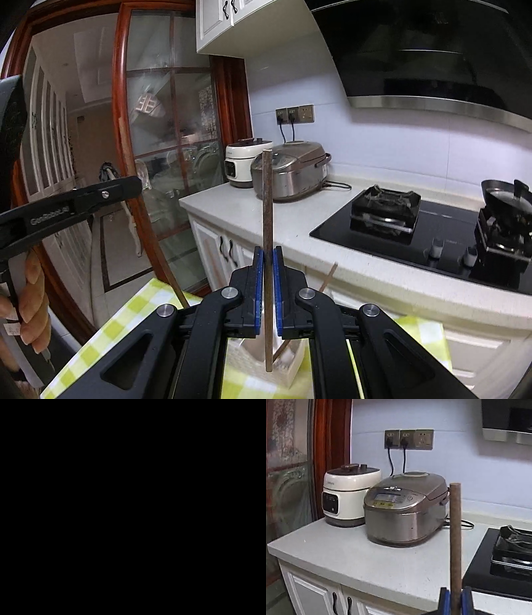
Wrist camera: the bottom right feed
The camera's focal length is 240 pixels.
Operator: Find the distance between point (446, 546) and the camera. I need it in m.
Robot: I'd say 0.789 meters.
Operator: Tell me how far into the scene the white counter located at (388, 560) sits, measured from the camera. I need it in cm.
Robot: Roughly 71.3 centimeters.
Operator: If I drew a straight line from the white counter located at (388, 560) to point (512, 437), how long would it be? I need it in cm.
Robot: Best guess: 63.1 centimeters.
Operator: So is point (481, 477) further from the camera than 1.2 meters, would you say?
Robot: Nope.
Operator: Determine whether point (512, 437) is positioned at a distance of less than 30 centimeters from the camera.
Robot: Nope.
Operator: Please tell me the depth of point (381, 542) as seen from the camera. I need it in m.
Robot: Estimated at 0.839 meters.
